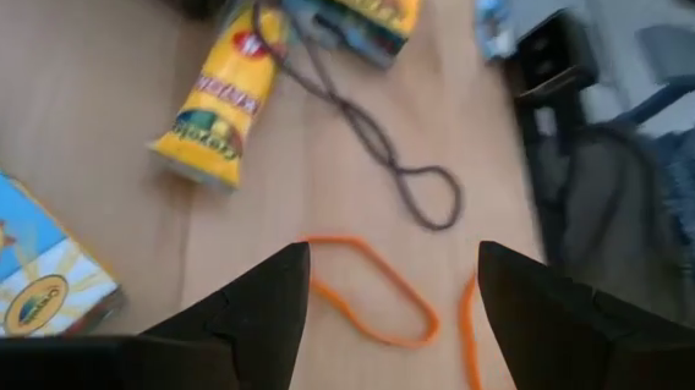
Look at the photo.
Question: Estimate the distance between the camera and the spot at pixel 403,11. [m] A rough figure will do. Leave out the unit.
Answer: 0.22

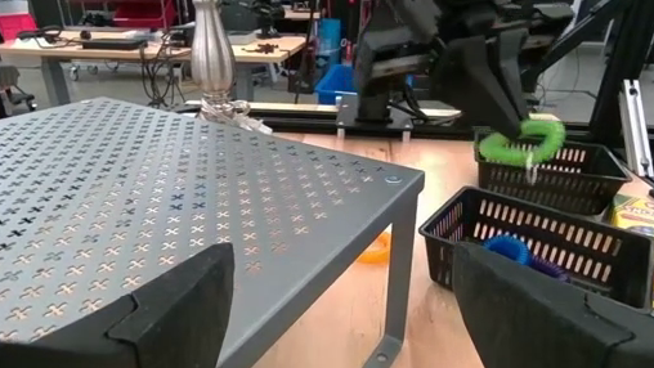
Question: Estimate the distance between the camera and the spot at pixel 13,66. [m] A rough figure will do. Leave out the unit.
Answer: 2.69

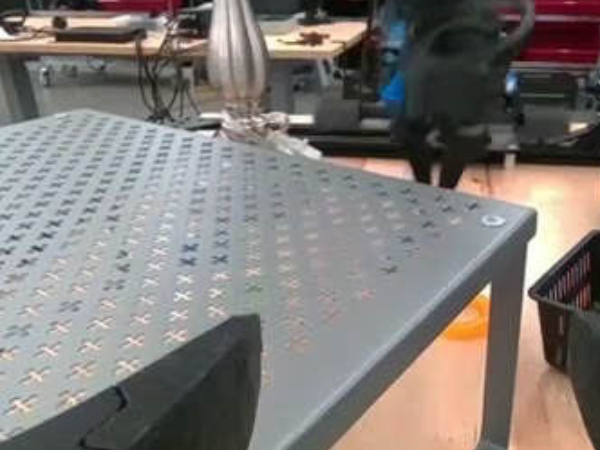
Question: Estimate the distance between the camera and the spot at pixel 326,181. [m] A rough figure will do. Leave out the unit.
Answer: 0.28

